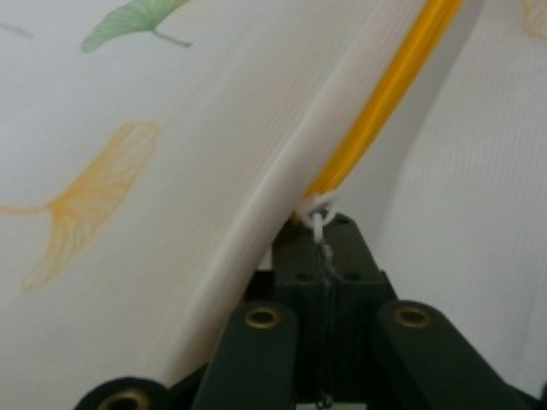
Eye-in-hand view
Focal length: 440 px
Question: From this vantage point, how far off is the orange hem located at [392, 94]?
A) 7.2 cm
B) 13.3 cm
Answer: B) 13.3 cm

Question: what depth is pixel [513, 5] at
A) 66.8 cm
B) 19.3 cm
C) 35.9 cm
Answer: B) 19.3 cm

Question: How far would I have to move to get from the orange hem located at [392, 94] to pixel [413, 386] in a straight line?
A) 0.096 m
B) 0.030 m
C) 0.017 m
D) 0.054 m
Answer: A) 0.096 m

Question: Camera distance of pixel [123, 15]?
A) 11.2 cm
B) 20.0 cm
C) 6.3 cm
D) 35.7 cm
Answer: B) 20.0 cm

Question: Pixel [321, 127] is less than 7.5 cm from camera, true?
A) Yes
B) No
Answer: B) No

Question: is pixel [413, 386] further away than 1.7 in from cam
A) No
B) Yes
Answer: B) Yes

